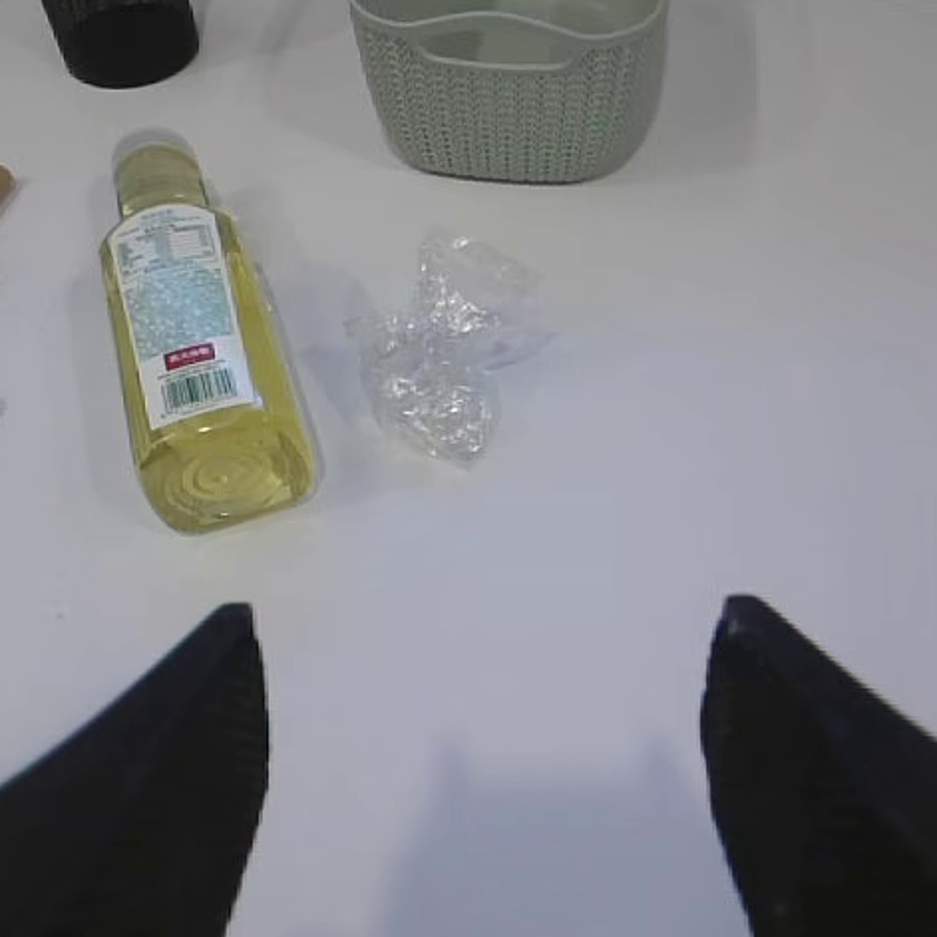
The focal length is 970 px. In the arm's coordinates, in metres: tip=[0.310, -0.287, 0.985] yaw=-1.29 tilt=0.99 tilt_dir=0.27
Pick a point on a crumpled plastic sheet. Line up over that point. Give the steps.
Crumpled plastic sheet: pixel (440, 349)
Where the gripper would land: (463, 881)
Gap right in the image ≈ -0.008 m
Gap up in the image ≈ 0.220 m
Image right, in the arm's axes = (cos(yaw), sin(yaw)) = (cos(-1.29), sin(-1.29)) = (0.277, -0.961)
Image up, in the arm's axes = (-sin(yaw), cos(yaw)) = (0.961, 0.277)
Move = gap right × image right + gap up × image up = -0.008 × (0.277, -0.961) + 0.220 × (0.961, 0.277) = (0.209, 0.069) m
Goal = tip + move = (0.310, -0.287) + (0.209, 0.069) = (0.519, -0.218) m
Length of the move = √(0.209² + 0.069²) = 0.220 m
Lined up before the move (within 0.02 m)? 0.220 ≥ 0.02, so no
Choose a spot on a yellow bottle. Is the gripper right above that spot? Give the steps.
Yellow bottle: pixel (209, 349)
Where the gripper would land: (463, 881)
Gap right in the image ≈ -0.092 m
Gap up in the image ≈ 0.175 m
Image right, in the arm's axes = (cos(yaw), sin(yaw)) = (cos(-1.29), sin(-1.29)) = (0.277, -0.961)
Image up, in the arm's axes = (-sin(yaw), cos(yaw)) = (0.961, 0.277)
Move = gap right × image right + gap up × image up = -0.092 × (0.277, -0.961) + 0.175 × (0.961, 0.277) = (0.143, 0.137) m
Goal = tip + move = (0.310, -0.287) + (0.143, 0.137) = (0.453, -0.150) m
Length of the move = √(0.143² + 0.137²) = 0.198 m
Lined up (within 0.02 m)? 0.198 ≥ 0.02, so no
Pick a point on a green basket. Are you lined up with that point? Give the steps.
Green basket: pixel (510, 72)
Where the gripper would land: (463, 881)
Gap right in the image ≈ 0.024 m
Gap up in the image ≈ 0.328 m
Image right, in the arm's axes = (cos(yaw), sin(yaw)) = (cos(-1.29), sin(-1.29)) = (0.277, -0.961)
Image up, in the arm's axes = (-sin(yaw), cos(yaw)) = (0.961, 0.277)
Move = gap right × image right + gap up × image up = 0.024 × (0.277, -0.961) + 0.328 × (0.961, 0.277) = (0.322, 0.068) m
Goal = tip + move = (0.310, -0.287) + (0.322, 0.068) = (0.632, -0.219) m
Length of the move = √(0.322² + 0.068²) = 0.329 m
Lined up (within 0.02 m)? 0.329 ≥ 0.02, so no
